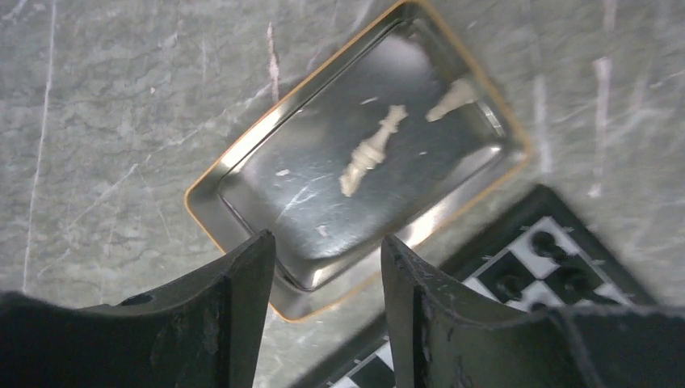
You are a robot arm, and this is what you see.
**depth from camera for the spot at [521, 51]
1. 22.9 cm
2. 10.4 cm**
1

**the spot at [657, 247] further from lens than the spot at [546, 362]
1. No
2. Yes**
2

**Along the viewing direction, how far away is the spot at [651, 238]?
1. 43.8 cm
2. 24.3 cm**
2

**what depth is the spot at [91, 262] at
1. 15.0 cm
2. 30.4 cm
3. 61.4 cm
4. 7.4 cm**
2

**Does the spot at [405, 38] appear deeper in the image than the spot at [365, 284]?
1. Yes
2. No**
2

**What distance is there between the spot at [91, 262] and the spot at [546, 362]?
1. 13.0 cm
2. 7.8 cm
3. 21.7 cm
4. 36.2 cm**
4

